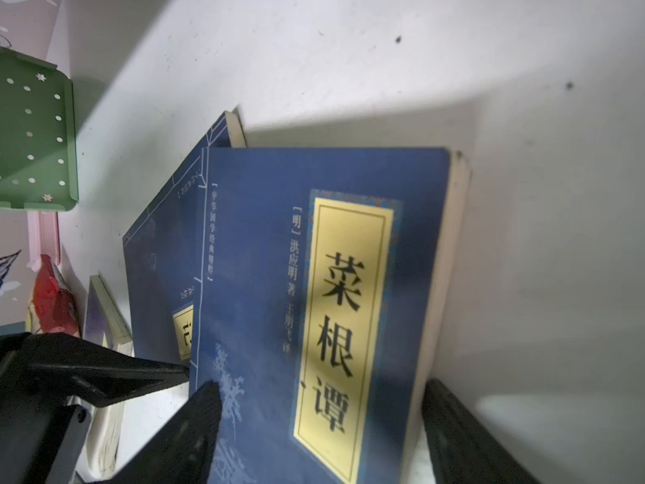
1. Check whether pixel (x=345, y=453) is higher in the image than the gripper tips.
No.
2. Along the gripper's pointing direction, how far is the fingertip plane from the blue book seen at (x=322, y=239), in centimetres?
The blue book seen at (x=322, y=239): 2.5 centimetres.
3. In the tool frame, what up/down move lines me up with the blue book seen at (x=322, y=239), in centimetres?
Move the gripper 4.4 centimetres up.
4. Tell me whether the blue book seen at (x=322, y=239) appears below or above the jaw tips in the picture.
The blue book seen at (x=322, y=239) appears above the jaw tips in the picture.
